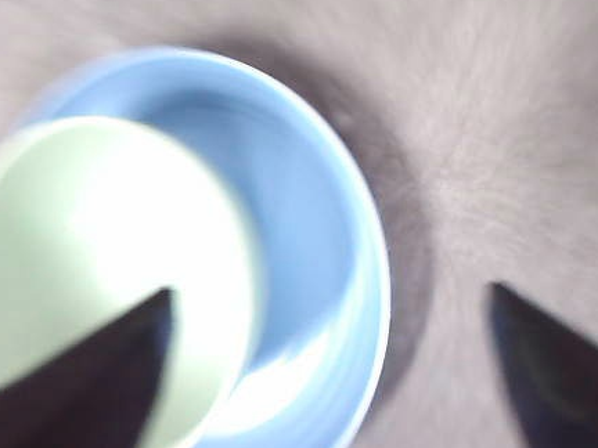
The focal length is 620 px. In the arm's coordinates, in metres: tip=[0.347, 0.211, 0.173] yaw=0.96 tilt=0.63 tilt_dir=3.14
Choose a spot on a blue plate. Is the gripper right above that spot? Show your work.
Blue plate: pixel (292, 415)
Where the gripper would land: (462, 273)
Offset right in the picture: about -0.072 m
Offset up in the picture: about -0.060 m
Picture right, in the arm's axes = (cos(yaw), sin(yaw)) = (cos(0.96), sin(0.96)) = (0.574, 0.819)
Picture up, in the arm's axes = (-sin(yaw), cos(yaw)) = (-0.819, 0.574)
Move = offset right * picture right + offset up * picture up = -0.072 * (0.574, 0.819) + (-0.060) * (-0.819, 0.574) = (0.008, -0.093) m
New position = tip + move = (0.347, 0.211) + (0.008, -0.093) = (0.355, 0.118) m
Distance to move = sqrt(0.008^2 + (-0.093)^2) = 0.093 m
Lined up (within 0.02 m)? 0.093 >= 0.02, so no
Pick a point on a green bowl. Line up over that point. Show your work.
Green bowl: pixel (89, 212)
Where the gripper would land: (462, 273)
Offset right in the picture: about -0.162 m
Offset up in the picture: about 0.024 m
Picture right, in the arm's axes = (cos(yaw), sin(yaw)) = (cos(0.96), sin(0.96)) = (0.574, 0.819)
Picture up, in the arm's axes = (-sin(yaw), cos(yaw)) = (-0.819, 0.574)
Move = offset right * picture right + offset up * picture up = -0.162 * (0.574, 0.819) + 0.024 * (-0.819, 0.574) = (-0.113, -0.119) m
New position = tip + move = (0.347, 0.211) + (-0.113, -0.119) = (0.234, 0.092) m
Distance to move = sqrt((-0.113)^2 + (-0.119)^2) = 0.164 m
Already lined up (within 0.02 m)? 0.164 >= 0.02, so no
